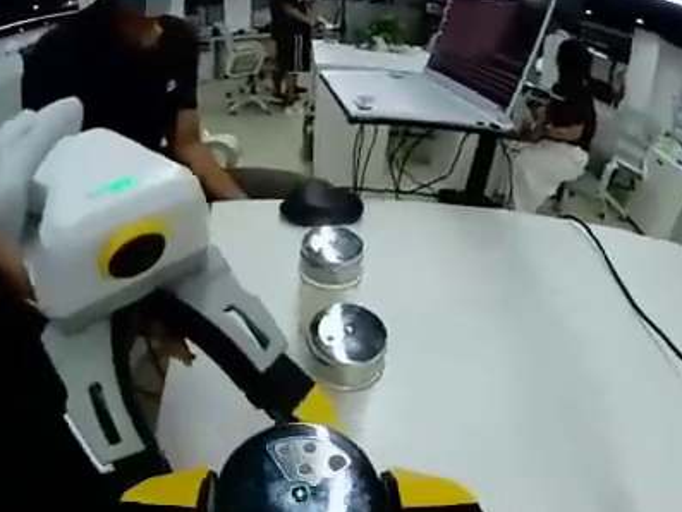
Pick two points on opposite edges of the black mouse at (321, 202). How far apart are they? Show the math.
Physical span ≈ 9.9 cm
Endpoints: (282, 202), (361, 202)
Apparent span = 361 - 282 = 79 px
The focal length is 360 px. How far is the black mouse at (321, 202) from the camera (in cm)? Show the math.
Depth = focal length · physical span / apparent span = 360 · 9.9 / 79 = 45.1 cm
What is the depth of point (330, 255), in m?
0.24
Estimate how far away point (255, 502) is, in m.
0.10
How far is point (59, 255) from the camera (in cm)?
9.0
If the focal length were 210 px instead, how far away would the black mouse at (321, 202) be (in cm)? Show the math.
Depth = focal length · physical span / apparent span = 210 · 9.9 / 79 = 26.3 cm
